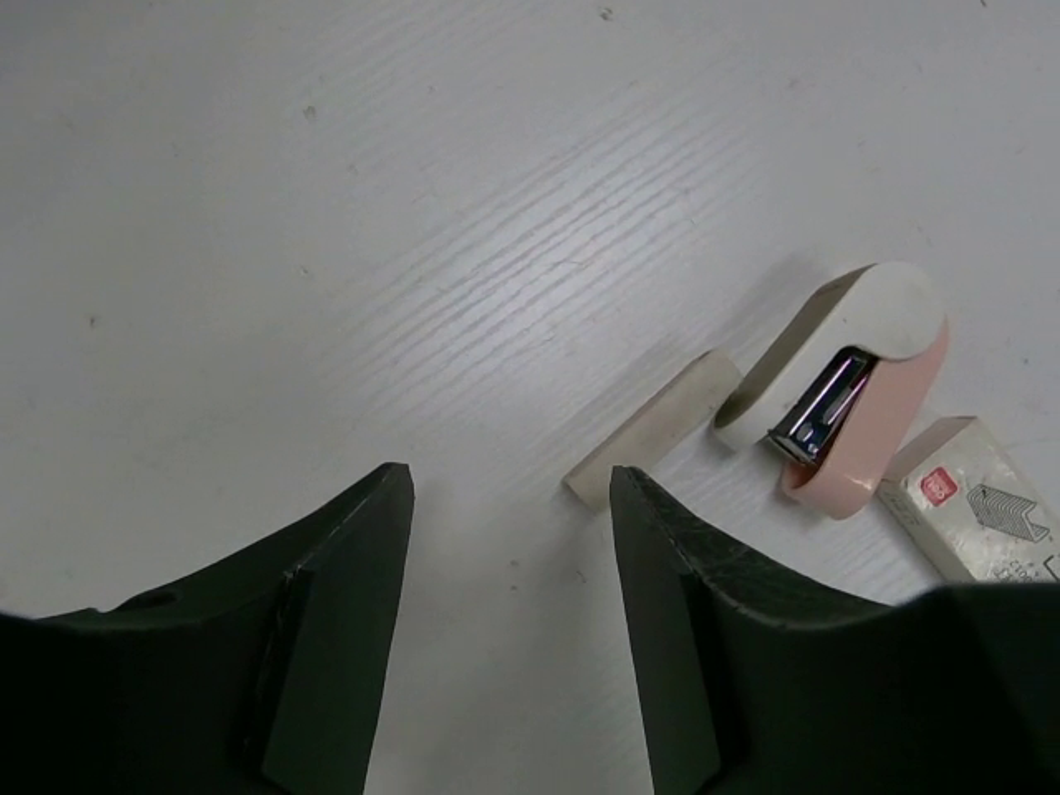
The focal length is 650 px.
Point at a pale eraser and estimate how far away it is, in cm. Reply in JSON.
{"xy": [648, 429], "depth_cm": 16.9}
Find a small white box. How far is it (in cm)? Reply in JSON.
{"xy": [969, 505], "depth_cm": 17.5}
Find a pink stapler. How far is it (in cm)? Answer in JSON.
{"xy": [843, 388], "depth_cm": 16.8}
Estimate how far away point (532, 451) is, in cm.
18.7
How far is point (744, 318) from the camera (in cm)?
19.0
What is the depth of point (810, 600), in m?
0.071
